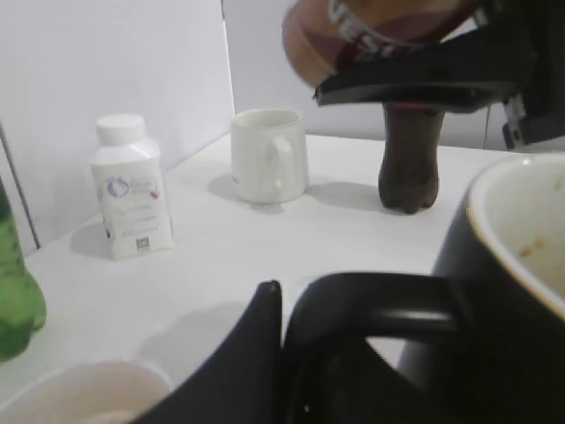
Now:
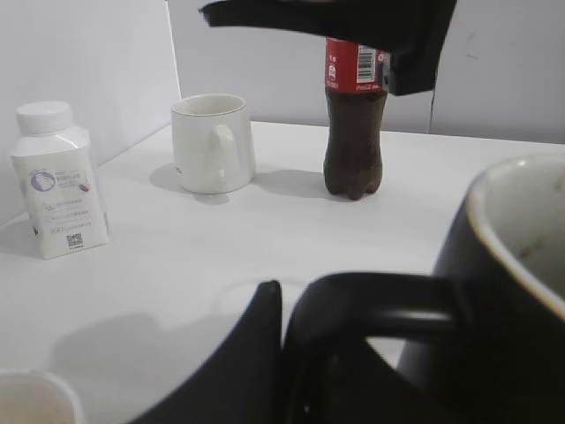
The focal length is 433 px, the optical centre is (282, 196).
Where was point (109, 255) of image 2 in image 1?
[173, 259]
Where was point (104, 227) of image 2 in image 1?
[169, 232]
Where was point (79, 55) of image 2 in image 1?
[148, 71]
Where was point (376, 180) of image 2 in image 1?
[432, 195]
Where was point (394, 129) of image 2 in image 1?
[451, 144]
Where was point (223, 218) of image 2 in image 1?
[279, 228]
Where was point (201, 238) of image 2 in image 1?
[258, 246]
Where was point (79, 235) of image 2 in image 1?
[146, 239]
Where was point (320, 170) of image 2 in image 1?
[374, 184]
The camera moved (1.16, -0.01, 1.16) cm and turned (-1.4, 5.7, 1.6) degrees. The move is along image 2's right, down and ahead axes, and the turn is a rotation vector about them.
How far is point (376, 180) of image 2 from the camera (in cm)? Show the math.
Match in image 1: (432, 195)
Lens distortion: small
Without the rotation = (432, 195) rotated by (1.4, -5.7, -1.6) degrees = (385, 181)
Parallax in x = 385 - 376 = 9 px, too small to triangulate
Depth: about 45.4 cm
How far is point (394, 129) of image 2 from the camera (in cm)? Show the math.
Match in image 1: (451, 144)
Lens distortion: small
Without the rotation = (451, 144) rotated by (1.4, -5.7, -1.6) degrees = (402, 131)
Parallax in x = 402 - 394 = 8 px, too small to triangulate
Depth: about 68.4 cm
